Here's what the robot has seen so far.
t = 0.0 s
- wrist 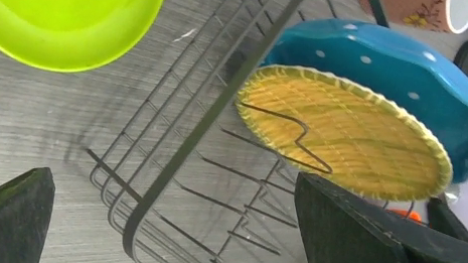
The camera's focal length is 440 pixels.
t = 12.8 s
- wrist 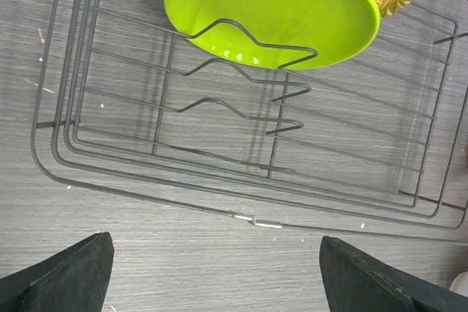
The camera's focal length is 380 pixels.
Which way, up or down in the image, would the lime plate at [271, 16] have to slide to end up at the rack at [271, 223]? down
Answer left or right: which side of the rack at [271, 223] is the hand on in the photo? left
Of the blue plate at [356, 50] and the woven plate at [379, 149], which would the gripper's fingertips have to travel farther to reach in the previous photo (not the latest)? woven plate
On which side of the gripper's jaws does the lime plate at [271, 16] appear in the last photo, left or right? right
